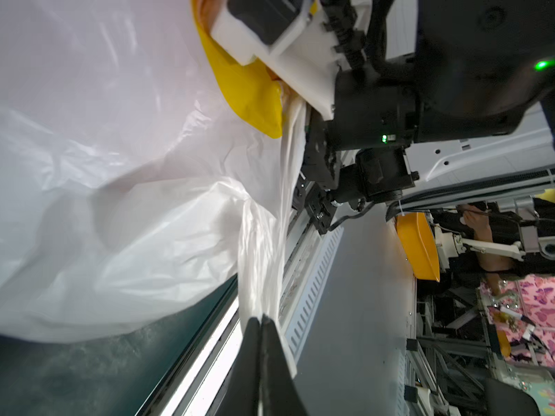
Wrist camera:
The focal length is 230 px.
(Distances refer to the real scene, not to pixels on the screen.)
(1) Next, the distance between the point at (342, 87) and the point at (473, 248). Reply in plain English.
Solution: The vector from the point at (342, 87) to the point at (473, 248) has a length of 1.365 meters.
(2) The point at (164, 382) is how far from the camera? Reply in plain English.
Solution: The point at (164, 382) lies at roughly 0.183 meters from the camera.
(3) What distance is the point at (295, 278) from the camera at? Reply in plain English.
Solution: Along the camera's viewing axis, the point at (295, 278) is 0.338 meters out.
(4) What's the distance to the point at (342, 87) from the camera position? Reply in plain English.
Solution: Seen from the camera, the point at (342, 87) lies at a depth of 0.172 meters.
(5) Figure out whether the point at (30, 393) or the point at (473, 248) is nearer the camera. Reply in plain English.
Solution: From the camera's viewpoint, the closer of the point at (473, 248) and the point at (30, 393) is the point at (30, 393).
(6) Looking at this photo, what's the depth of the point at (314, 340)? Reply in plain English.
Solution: The camera sees the point at (314, 340) at a depth of 0.345 meters.
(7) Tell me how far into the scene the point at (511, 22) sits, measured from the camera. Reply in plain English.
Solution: Measured from the camera, the point at (511, 22) is 0.101 meters away.
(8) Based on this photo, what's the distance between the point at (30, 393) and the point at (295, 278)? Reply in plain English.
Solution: The actual distance between the point at (30, 393) and the point at (295, 278) is close to 0.270 meters.
